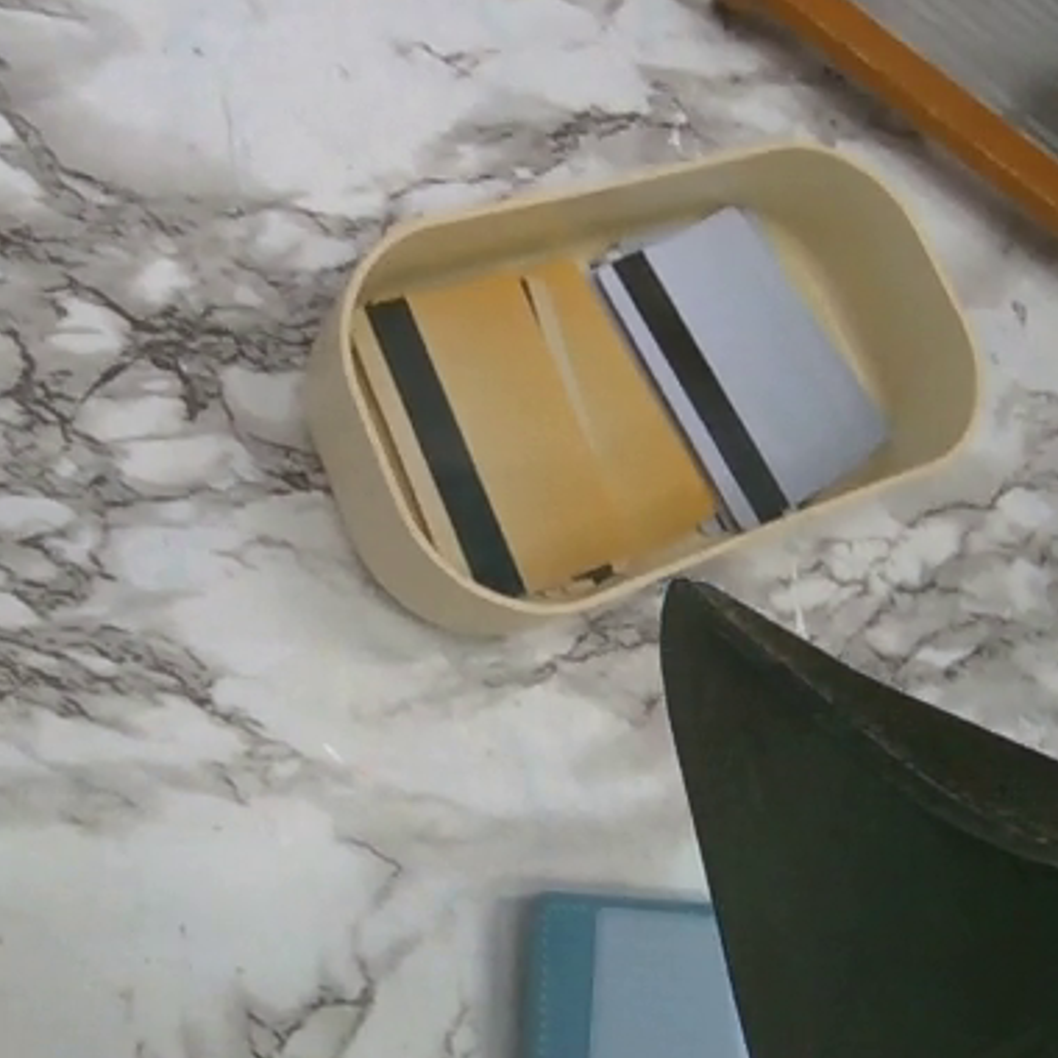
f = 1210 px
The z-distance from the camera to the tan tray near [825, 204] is 36.3 centimetres.
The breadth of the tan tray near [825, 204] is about 10.8 centimetres.
